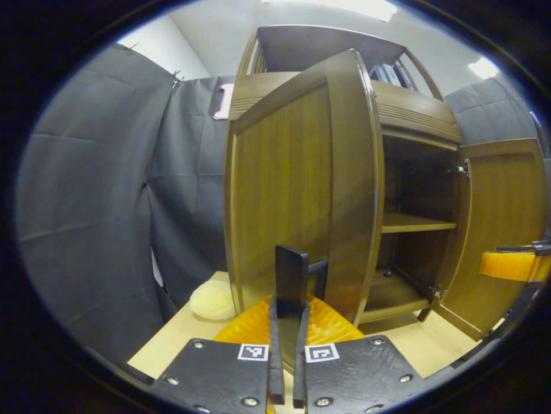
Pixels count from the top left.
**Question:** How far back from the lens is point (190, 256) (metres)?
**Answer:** Roughly 0.852 metres.

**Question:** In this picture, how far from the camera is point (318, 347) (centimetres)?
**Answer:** Roughly 6.3 centimetres.

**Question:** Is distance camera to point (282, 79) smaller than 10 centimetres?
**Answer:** Nope.

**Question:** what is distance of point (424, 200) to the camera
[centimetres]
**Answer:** Roughly 46.0 centimetres.

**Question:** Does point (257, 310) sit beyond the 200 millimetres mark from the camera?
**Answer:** Nope.

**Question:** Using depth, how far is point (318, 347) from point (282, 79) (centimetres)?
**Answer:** Roughly 47.4 centimetres.

